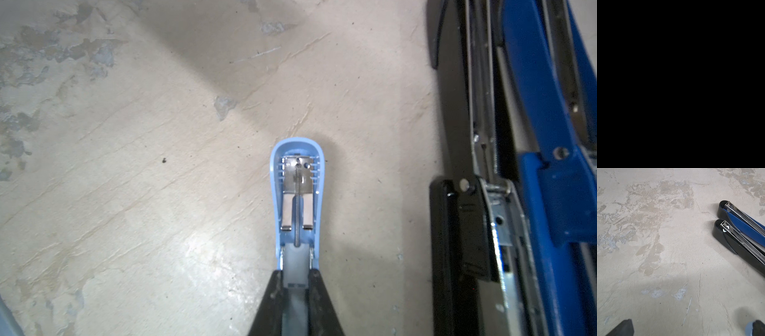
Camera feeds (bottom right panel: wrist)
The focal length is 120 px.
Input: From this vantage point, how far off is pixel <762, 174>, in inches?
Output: It's roughly 12.7 in from the lens.
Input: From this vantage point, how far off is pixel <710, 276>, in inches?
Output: It's roughly 8.2 in from the lens.
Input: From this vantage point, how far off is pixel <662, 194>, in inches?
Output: It's roughly 11.1 in from the lens.
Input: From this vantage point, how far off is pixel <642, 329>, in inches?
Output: It's roughly 7.0 in from the lens.
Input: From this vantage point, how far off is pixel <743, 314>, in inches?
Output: It's roughly 7.3 in from the lens.
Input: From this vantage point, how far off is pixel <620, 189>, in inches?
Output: It's roughly 11.1 in from the lens.
